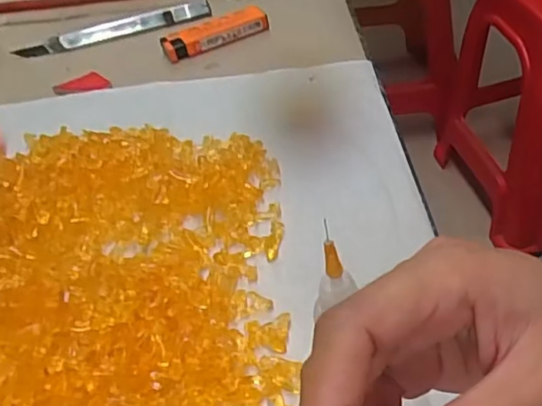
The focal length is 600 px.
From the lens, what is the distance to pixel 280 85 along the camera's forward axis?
17.16 inches

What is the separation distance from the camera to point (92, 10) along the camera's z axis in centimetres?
54.5

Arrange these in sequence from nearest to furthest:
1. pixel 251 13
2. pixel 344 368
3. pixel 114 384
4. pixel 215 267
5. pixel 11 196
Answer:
pixel 344 368
pixel 114 384
pixel 215 267
pixel 11 196
pixel 251 13

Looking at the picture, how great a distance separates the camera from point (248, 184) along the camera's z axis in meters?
0.368

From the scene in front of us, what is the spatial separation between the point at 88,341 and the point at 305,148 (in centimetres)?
17.4

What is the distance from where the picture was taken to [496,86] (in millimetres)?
1312

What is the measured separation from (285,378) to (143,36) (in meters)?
0.319

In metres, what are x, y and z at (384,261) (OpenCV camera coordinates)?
(0.063, 0.032, 0.320)

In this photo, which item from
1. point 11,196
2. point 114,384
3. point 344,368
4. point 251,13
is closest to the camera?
point 344,368

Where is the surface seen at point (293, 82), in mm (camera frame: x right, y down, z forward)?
(20, -84, 438)

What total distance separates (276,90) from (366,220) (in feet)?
0.447

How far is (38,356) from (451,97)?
119.5 cm

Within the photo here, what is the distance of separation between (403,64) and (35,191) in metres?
1.418

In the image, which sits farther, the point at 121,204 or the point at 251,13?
the point at 251,13

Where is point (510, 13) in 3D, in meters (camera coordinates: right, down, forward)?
(0.406, -0.323, 0.983)

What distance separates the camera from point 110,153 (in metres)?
0.389

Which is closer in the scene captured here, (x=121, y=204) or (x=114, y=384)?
(x=114, y=384)

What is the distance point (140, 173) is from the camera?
1.253 feet

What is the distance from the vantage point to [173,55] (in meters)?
0.474

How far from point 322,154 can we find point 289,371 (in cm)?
15.3

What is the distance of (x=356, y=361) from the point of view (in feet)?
0.448

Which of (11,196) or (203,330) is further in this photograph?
(11,196)

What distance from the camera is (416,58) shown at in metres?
1.767
